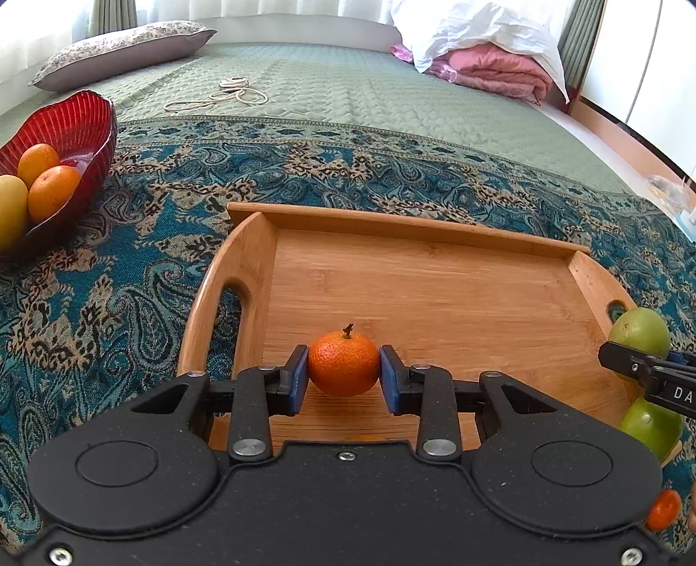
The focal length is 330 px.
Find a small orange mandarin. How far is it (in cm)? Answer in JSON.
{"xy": [344, 364], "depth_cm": 13.4}
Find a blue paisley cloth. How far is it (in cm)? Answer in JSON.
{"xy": [131, 261], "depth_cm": 21.4}
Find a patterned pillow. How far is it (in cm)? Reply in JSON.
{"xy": [122, 52], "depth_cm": 68.1}
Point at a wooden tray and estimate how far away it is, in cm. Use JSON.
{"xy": [392, 227], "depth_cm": 26.4}
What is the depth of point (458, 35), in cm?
88.8
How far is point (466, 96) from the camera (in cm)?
84.6
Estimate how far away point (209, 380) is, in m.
0.093
